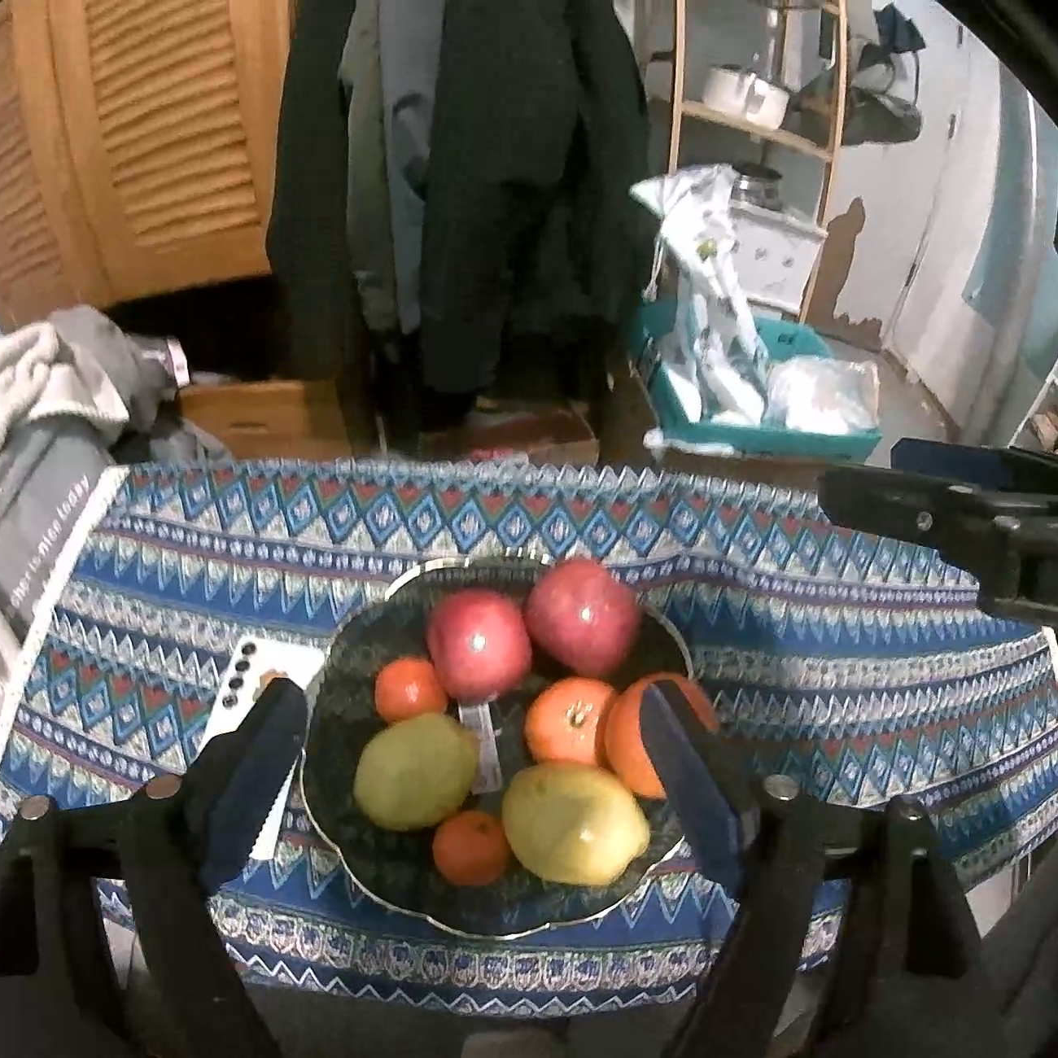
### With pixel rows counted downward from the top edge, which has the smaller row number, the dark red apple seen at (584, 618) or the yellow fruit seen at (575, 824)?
the dark red apple

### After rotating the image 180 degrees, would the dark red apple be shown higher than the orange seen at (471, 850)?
no

